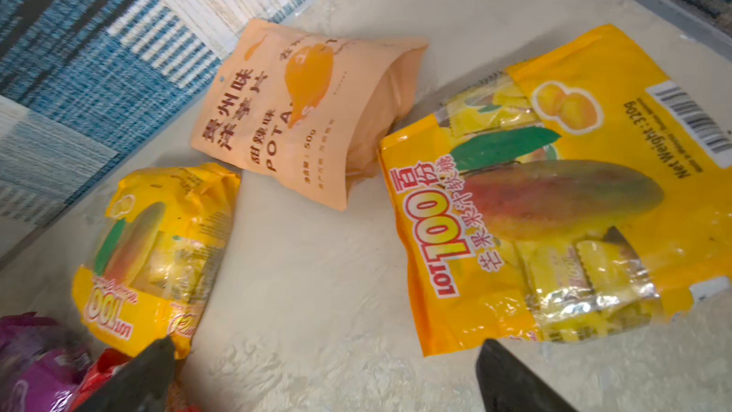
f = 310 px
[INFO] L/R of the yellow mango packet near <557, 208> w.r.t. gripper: Right
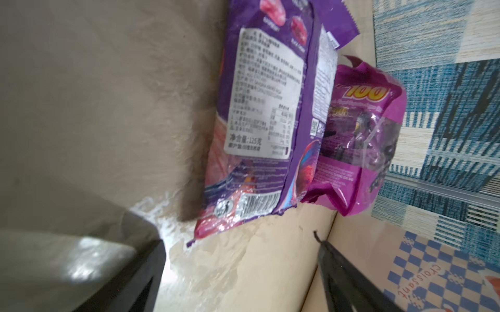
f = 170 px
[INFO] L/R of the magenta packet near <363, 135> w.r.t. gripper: Right
